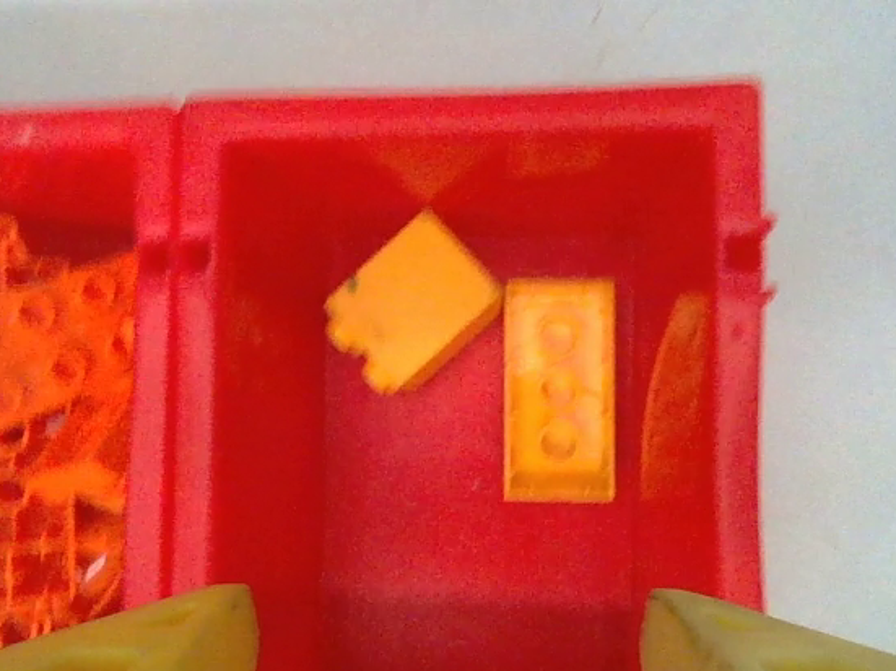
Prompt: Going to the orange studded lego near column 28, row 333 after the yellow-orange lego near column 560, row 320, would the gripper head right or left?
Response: Left

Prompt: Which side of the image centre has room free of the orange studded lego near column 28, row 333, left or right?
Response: Right

